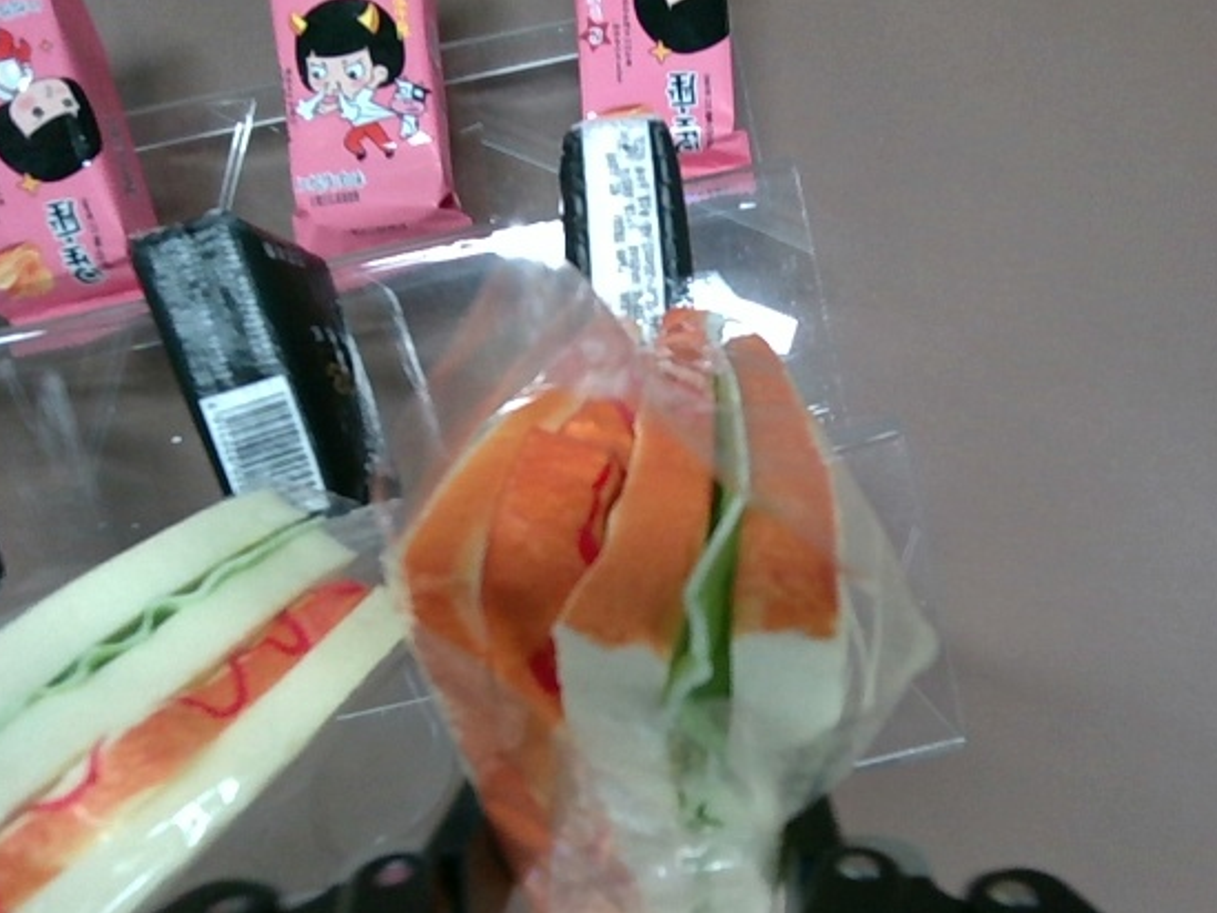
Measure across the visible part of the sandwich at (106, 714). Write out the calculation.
Real span ≈ 5.2 cm
Edges: (18, 618), (216, 834)
Span in pixels = √((216 − 18)² + (834 − 618)²) = 293 px
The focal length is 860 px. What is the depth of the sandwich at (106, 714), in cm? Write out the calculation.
Depth = focal length × real span ÷ span in pixels = 860 × 5.2 ÷ 293 = 15.3 cm
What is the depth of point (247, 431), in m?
0.193
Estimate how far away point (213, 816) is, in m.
0.148
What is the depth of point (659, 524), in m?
0.102
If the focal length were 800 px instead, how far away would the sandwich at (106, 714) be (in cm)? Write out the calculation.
Depth = focal length × real span ÷ span in pixels = 800 × 5.2 ÷ 293 = 14.2 cm
